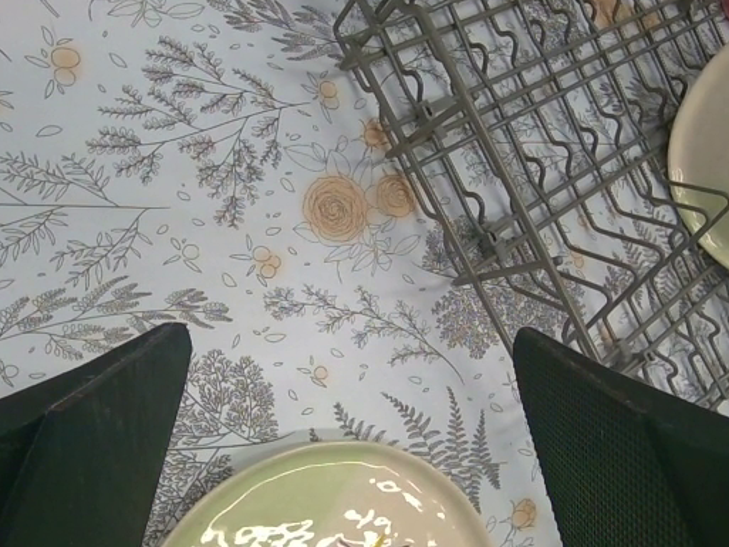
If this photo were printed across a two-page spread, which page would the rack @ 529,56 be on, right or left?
Right

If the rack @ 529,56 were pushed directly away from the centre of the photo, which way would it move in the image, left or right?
Right

